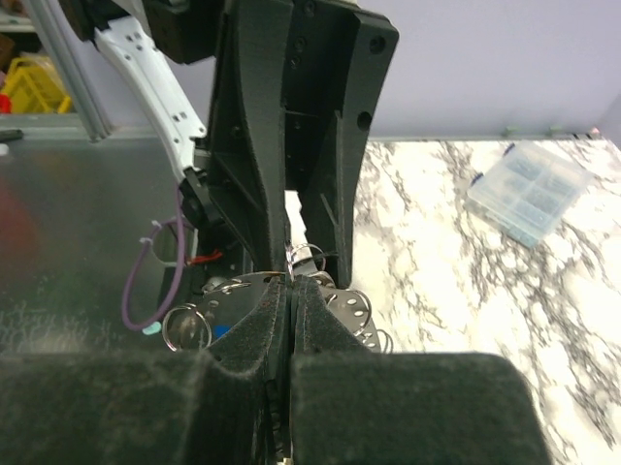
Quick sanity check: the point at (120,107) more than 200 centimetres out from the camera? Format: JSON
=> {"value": false}
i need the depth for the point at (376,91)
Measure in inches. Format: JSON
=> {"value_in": 6.8}
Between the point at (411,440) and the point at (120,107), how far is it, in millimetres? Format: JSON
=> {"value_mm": 814}
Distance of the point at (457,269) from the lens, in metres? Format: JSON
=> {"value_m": 0.568}
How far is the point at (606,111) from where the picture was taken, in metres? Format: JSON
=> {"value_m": 0.806}
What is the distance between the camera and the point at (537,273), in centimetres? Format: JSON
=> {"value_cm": 56.9}
